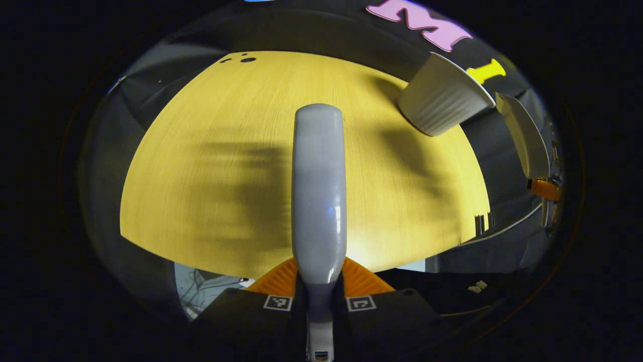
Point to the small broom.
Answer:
(527, 138)

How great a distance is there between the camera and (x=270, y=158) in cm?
22.6

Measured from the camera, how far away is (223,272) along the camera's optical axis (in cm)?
15.4

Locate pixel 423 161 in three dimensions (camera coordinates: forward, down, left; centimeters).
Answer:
(31.7, -5.9, -23.8)

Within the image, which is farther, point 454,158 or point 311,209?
point 454,158

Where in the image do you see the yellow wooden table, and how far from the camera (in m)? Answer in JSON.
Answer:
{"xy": [211, 166], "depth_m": 0.197}

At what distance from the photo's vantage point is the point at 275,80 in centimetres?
29.0

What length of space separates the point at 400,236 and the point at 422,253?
0.076 metres

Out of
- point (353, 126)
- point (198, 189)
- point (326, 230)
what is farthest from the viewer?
point (353, 126)

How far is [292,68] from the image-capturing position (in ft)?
1.074

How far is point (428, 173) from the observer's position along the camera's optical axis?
1.015 feet

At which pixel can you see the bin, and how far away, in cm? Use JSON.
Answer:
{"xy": [442, 103], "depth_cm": 24.9}

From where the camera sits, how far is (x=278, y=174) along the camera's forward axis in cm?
22.2

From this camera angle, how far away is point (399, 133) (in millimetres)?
326

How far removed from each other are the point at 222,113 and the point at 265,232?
0.245 meters

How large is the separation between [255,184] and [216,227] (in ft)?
0.291

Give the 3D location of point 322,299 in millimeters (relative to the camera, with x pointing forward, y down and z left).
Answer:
(87, 94, -1)

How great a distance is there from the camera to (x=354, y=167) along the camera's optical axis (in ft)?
0.839

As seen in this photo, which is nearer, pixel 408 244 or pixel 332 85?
pixel 408 244

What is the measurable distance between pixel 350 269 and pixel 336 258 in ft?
0.083
